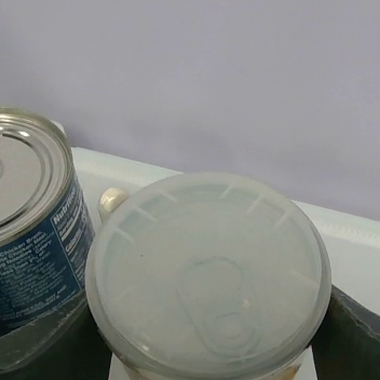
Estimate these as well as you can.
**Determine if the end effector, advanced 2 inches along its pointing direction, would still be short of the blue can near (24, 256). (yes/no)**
No.

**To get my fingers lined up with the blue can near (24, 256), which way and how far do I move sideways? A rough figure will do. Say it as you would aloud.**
Left three inches.

